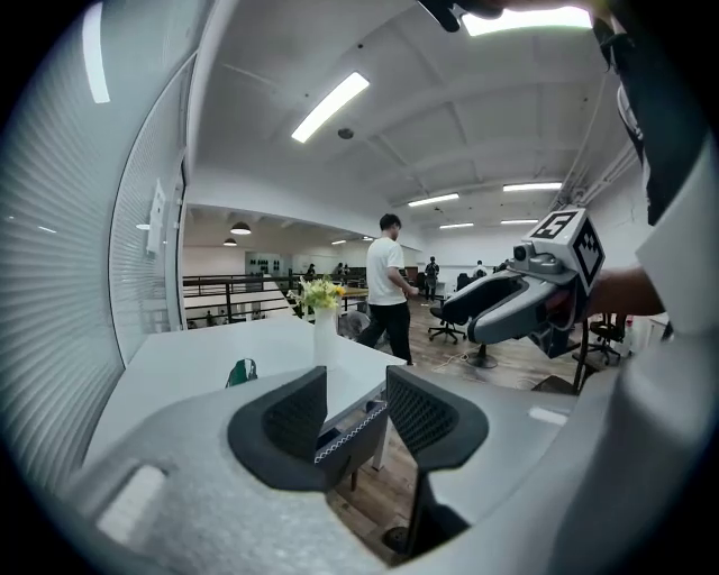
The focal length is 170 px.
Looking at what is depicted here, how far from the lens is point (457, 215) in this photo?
5.433 m

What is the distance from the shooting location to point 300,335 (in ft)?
2.966

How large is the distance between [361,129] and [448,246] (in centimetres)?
508.6

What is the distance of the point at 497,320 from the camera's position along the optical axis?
0.119m

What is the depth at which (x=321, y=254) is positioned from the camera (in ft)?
17.250

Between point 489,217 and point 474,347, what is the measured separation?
5.472m

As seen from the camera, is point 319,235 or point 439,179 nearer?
point 439,179

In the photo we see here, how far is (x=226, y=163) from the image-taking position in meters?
2.057

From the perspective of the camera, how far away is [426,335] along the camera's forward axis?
2823mm

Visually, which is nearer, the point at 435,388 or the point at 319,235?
the point at 435,388

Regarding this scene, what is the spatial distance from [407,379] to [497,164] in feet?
16.486

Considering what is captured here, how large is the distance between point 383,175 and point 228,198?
3.485 m

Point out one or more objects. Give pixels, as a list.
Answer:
- chair (357,441)

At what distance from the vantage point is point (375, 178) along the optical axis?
153.83 inches

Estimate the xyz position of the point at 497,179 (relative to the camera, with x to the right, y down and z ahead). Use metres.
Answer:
(3.591, -2.747, 3.193)

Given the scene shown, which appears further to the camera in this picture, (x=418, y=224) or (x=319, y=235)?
(x=418, y=224)

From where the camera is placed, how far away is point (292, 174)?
114.92 inches

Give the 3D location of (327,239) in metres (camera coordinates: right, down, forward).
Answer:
(-0.974, -1.462, 5.264)
